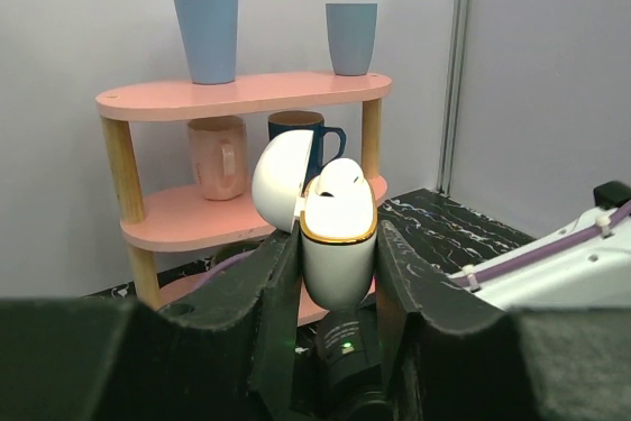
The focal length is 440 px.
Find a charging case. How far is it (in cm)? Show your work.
Location: (335, 209)
Edge pixels: (276, 137), (368, 286)
Span in the image = √((368 − 276)² + (286 − 137)²) = 175 px
Actual span ≈ 5.2 cm
Depth = focal length × actual span / span in the image = 440 × 5.2 / 175 = 13.1 cm
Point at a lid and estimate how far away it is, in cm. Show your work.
Location: (280, 173)
Edge pixels: (255, 171), (303, 182)
Span in the image = √((303 − 255)² + (182 − 171)²) = 49 px
Actual span ≈ 1.4 cm
Depth = focal length × actual span / span in the image = 440 × 1.4 / 49 = 12.6 cm
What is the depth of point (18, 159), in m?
0.617
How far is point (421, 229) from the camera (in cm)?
96.4
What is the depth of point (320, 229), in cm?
12.0
